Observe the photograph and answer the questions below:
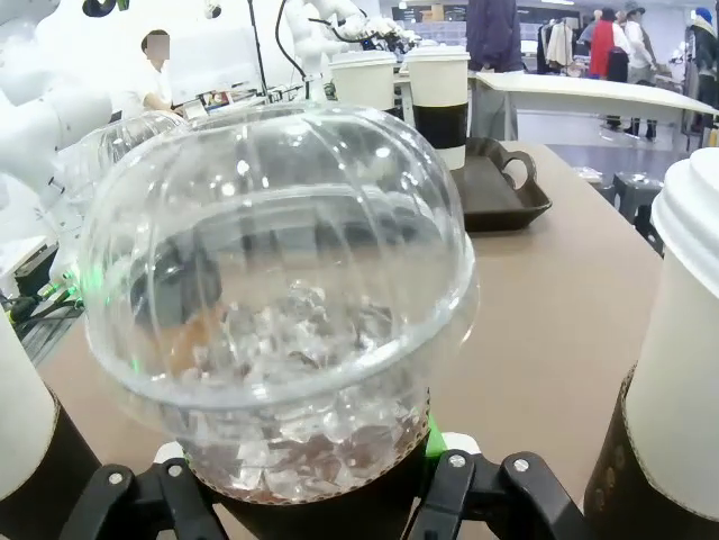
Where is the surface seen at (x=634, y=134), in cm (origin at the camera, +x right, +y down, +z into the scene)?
(345.8, -185.1, 410.2)

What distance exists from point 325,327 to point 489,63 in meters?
2.22

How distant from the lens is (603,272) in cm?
31.4

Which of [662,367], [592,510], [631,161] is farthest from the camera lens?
[631,161]

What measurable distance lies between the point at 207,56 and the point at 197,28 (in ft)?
0.83

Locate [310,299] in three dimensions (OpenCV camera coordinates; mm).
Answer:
(-10, 4, 83)

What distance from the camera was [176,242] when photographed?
7.9cm

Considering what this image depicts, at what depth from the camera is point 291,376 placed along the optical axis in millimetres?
79

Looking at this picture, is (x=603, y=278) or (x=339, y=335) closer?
(x=339, y=335)

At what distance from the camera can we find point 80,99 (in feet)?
1.73

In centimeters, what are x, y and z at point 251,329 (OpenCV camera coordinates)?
(-2.2, 1.0, 8.1)

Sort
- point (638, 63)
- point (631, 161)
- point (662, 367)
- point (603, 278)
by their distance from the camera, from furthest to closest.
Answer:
point (638, 63) → point (631, 161) → point (603, 278) → point (662, 367)

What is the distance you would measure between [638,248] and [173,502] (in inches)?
16.56

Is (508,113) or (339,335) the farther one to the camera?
(508,113)

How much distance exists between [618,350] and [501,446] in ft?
0.38

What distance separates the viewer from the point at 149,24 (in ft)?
6.74

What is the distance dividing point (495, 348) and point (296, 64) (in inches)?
90.77

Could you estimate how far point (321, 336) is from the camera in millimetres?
82

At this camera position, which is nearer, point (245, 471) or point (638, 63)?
point (245, 471)

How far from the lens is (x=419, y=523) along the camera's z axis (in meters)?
0.08

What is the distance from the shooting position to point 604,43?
4.12 metres

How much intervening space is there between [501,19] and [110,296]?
224.0 cm

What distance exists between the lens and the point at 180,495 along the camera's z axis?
87 millimetres
